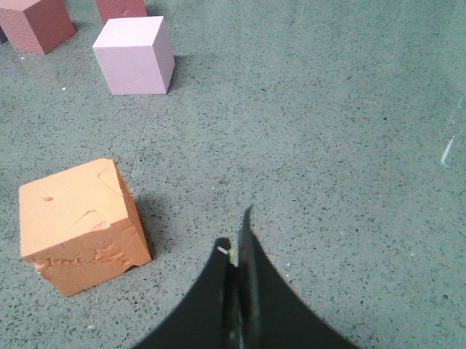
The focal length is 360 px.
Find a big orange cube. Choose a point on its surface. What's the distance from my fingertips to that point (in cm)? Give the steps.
Where the fingertips would meet: at (239, 264), depth ~ 11.7 cm
Big orange cube: at (83, 238), depth ~ 21.8 cm
Ahead = object depth - fingertip depth = 21.8 - 11.7 = 10.1 cm
Right of the fingertips ~ -9.2 cm
Down from the fingertips ~ 1.2 cm
Total distance = sqrt(ahead**2 + right**2 + down**2) = sqrt(10.1**2 + (-9.2)**2 + 1.2**2) = 13.7 cm
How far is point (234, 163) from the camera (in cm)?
32.4
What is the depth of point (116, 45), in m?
0.362
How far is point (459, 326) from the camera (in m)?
0.219
